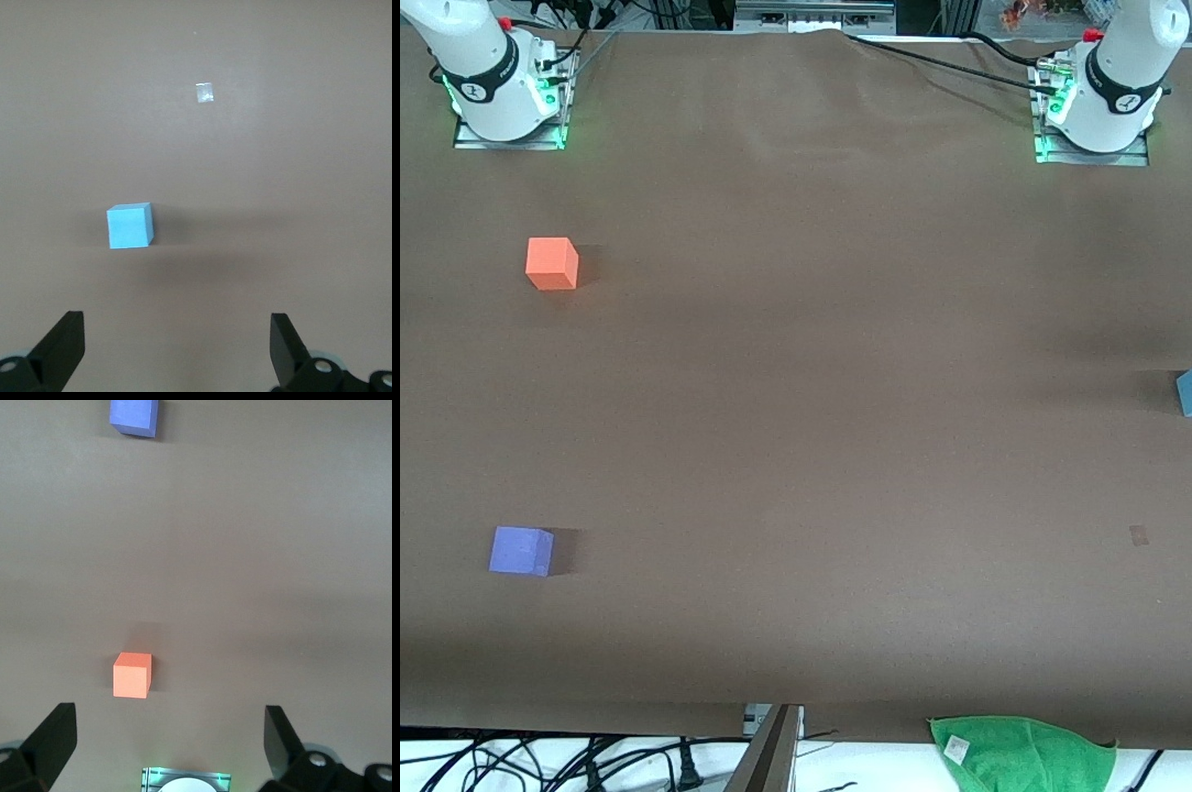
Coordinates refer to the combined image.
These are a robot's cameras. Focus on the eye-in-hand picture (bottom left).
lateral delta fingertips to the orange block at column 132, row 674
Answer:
Left by 3.9 inches
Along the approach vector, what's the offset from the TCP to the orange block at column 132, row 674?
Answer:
15.9 inches
